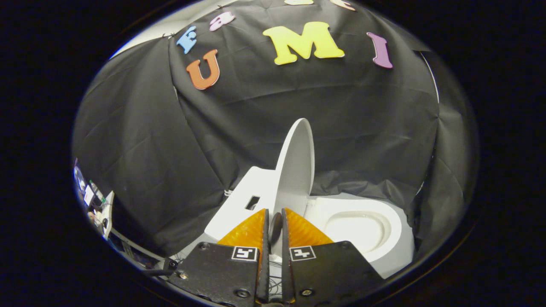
Let me know the depth of the white toilet seat @ (362,213). (in cm) 44.7 cm
Let me know the depth of the spot at (314,219). (in cm) 45.2 cm
Let me know the depth of the spot at (373,229). (in cm) 41.5 cm
Let me know the depth of the spot at (199,197). (in cm) 105.4 cm
